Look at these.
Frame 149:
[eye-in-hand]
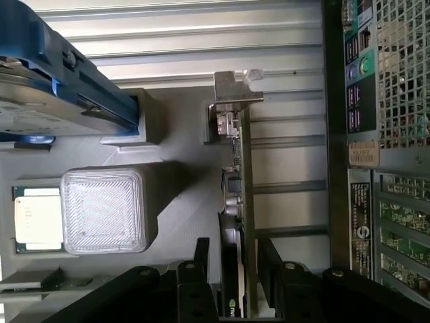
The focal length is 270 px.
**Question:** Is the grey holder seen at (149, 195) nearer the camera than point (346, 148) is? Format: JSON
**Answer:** {"estimate": true}

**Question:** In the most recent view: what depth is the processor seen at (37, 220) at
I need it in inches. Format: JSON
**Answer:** {"estimate_in": 8.3}

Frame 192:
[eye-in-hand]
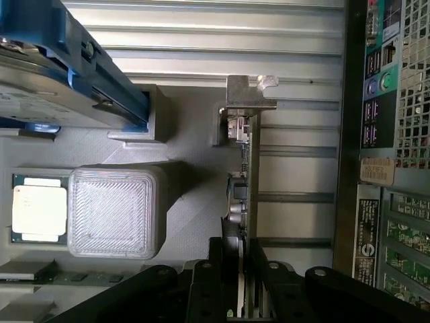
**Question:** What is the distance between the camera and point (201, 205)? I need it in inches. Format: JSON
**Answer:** {"estimate_in": 8.6}

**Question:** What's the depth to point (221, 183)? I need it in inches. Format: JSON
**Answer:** {"estimate_in": 8.6}

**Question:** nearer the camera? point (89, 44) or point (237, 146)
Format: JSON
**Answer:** {"estimate": "point (89, 44)"}

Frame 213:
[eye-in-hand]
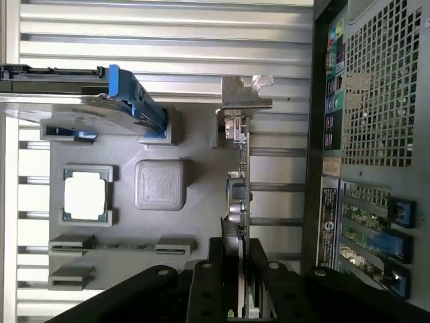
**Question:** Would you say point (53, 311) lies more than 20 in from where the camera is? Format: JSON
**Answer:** {"estimate": false}

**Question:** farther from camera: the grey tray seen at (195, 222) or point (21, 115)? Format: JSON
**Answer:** {"estimate": "grey tray seen at (195, 222)"}

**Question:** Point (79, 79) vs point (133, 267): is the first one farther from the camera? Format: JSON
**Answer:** {"estimate": false}

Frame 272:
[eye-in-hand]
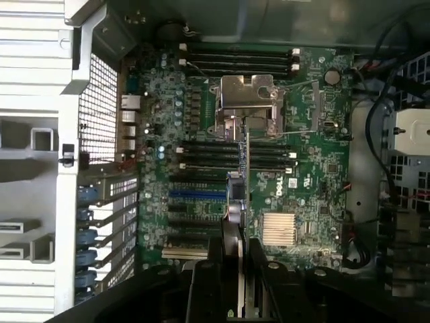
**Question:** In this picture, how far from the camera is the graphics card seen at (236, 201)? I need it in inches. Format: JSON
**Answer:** {"estimate_in": 5.9}

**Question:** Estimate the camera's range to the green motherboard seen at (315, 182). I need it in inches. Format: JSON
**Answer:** {"estimate_in": 14.1}

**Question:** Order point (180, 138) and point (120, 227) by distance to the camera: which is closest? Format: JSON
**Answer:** {"estimate": "point (120, 227)"}

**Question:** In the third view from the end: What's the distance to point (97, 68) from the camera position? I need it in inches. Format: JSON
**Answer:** {"estimate_in": 4.0}

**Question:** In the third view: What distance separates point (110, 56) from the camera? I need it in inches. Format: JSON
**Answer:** {"estimate_in": 11.7}

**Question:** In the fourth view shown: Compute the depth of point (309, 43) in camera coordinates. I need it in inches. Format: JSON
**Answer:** {"estimate_in": 13.7}

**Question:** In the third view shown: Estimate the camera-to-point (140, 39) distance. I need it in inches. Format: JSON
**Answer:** {"estimate_in": 11.6}

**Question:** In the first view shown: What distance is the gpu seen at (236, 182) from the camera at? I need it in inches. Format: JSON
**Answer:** {"estimate_in": 5.9}

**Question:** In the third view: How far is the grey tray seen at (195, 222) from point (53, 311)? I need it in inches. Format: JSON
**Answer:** {"estimate_in": 7.7}

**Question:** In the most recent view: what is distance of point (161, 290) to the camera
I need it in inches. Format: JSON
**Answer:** {"estimate_in": 3.7}

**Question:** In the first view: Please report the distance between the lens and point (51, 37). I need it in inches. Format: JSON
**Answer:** {"estimate_in": 3.3}

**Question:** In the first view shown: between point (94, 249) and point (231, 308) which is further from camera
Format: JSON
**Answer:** {"estimate": "point (231, 308)"}

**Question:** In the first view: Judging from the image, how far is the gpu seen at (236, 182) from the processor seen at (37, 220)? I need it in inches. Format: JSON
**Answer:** {"estimate_in": 6.7}

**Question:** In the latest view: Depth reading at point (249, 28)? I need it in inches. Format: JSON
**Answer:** {"estimate_in": 12.6}

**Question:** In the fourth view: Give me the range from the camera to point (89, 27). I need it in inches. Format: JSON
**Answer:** {"estimate_in": 8.9}

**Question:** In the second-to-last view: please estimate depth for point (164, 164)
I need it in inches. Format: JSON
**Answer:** {"estimate_in": 6.0}

